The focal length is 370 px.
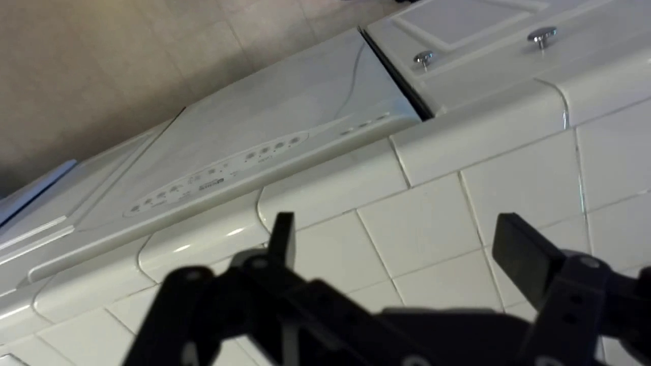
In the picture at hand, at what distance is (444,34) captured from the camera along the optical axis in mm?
685

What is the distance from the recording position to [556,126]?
1.160ft

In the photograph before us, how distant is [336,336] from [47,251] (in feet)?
2.10

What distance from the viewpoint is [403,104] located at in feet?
1.50

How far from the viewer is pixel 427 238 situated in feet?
1.35

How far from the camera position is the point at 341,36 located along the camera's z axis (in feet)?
3.76

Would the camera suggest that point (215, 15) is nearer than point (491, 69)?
No

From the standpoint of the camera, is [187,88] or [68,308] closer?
[68,308]

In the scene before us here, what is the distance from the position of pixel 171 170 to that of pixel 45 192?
672mm

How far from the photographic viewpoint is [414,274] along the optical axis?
0.44 metres

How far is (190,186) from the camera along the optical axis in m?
0.53

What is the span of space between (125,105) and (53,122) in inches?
10.65

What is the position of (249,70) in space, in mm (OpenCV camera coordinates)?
(-258, -375, 1236)

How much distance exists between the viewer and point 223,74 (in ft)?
4.07

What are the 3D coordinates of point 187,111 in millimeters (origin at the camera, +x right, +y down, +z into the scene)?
(-434, -223, 1157)

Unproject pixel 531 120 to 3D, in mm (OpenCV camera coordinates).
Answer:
(192, -59, 350)

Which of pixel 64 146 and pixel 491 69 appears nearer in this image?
pixel 491 69

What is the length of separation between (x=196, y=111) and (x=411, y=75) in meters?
0.73

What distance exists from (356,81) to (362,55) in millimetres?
178

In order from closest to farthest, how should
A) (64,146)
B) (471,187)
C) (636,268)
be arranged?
(471,187) → (636,268) → (64,146)

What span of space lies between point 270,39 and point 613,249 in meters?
1.06

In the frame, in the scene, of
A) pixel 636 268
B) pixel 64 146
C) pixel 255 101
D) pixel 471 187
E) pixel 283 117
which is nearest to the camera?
pixel 471 187

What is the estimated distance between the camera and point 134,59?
1210 millimetres
